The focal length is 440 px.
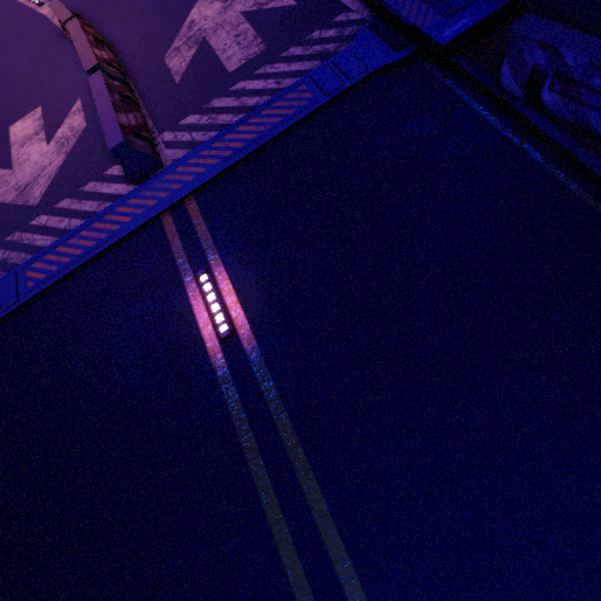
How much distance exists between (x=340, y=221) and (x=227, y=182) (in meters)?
2.24

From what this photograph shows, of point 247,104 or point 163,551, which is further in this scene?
point 247,104

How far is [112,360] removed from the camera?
6.68 metres

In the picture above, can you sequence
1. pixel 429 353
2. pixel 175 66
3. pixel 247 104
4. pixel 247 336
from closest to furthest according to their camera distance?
pixel 429 353 < pixel 247 336 < pixel 247 104 < pixel 175 66

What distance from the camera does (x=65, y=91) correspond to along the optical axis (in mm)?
10343

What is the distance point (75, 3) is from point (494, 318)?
566 inches

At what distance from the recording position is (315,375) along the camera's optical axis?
17.7ft

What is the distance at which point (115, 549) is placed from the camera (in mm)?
5617

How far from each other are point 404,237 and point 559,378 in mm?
2369

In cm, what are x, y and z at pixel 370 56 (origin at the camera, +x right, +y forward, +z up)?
(118, 691, 414)

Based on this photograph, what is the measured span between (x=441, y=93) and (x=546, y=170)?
2056mm

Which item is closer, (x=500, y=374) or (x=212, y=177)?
(x=500, y=374)

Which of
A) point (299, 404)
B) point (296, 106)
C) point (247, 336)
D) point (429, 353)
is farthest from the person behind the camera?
point (296, 106)

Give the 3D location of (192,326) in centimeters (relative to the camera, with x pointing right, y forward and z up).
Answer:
(-150, 637, -32)

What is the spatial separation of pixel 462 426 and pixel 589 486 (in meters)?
1.17

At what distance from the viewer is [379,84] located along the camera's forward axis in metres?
6.72

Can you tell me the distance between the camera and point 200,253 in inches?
268

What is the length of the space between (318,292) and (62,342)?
424 cm

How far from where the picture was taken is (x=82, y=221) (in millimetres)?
8183

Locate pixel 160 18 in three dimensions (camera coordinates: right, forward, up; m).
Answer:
(-3.38, 10.09, 6.86)

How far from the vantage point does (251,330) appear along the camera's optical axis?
235 inches

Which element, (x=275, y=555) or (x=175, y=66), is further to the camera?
(x=175, y=66)

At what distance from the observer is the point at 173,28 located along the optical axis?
31.9 feet
